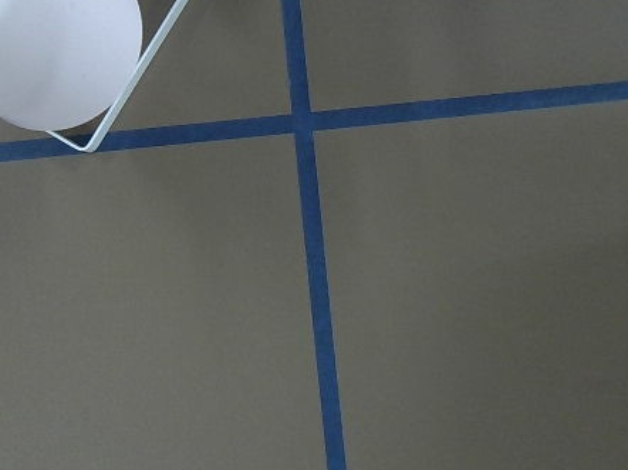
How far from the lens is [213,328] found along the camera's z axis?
346 millimetres

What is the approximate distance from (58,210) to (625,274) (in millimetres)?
300

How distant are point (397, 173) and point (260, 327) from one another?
10.8cm

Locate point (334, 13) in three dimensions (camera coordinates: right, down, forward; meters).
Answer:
(0.011, -0.116, 0.342)

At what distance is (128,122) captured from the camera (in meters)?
0.338

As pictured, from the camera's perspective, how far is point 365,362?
0.353m

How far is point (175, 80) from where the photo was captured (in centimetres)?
33.8

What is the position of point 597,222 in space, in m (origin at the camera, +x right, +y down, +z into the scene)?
(0.149, -0.007, 0.358)

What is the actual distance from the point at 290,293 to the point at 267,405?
0.060 metres

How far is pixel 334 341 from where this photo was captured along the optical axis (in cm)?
35.1

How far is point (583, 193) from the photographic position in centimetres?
35.6

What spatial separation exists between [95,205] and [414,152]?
6.64 inches

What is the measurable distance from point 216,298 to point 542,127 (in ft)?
0.634

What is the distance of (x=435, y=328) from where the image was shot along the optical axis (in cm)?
35.5

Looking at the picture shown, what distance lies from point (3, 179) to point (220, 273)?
0.123m

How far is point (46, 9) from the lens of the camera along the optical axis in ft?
0.636

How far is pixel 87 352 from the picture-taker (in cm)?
34.2

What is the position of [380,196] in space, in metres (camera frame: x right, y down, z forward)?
(0.034, -0.020, 0.349)
